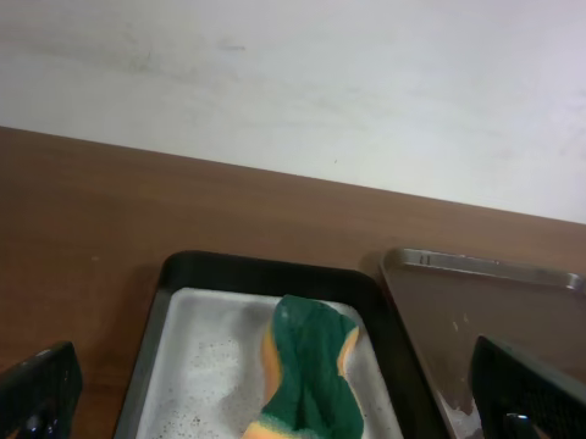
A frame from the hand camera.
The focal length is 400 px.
> Give the depth of the spot at pixel [225, 334] relative to the camera. Give it in cm.
31.4cm
> How far back from the lens is the spot at pixel [470, 45], in cm?
54.7cm
> For the log: distance between the spot at pixel [482, 22] and the spot at pixel [316, 99], in cm?
24.0cm
